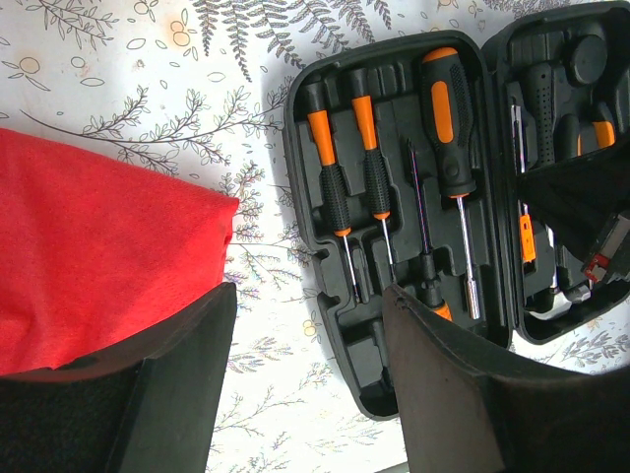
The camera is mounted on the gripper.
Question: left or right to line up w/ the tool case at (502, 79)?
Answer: right

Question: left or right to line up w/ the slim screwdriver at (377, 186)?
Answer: right

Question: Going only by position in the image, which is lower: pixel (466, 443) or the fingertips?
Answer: pixel (466, 443)

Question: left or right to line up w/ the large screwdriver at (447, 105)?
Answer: right

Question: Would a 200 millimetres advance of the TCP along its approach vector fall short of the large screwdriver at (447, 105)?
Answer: nope

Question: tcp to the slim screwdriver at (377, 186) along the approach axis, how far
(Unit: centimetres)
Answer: 10.4

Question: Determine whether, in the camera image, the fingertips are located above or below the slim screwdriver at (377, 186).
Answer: below

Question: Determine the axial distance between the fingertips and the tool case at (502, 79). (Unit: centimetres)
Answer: 17.2

